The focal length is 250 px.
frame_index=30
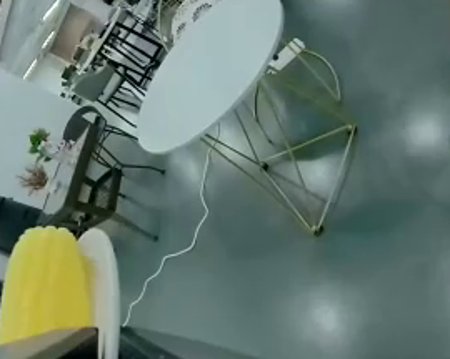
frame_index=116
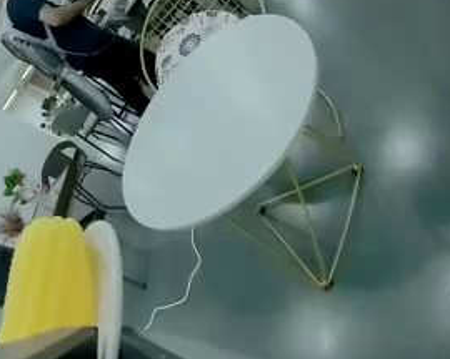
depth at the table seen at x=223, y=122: 0.46 meters
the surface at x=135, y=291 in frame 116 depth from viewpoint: 1.36 meters
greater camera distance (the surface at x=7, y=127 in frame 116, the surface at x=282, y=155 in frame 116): the surface at x=7, y=127 in frame 116
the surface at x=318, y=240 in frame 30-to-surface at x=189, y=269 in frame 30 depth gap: 0.30 meters
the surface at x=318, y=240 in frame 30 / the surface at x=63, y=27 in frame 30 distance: 7.43 meters
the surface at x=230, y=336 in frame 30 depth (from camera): 0.94 meters
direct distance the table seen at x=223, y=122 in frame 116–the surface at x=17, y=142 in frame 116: 3.62 meters
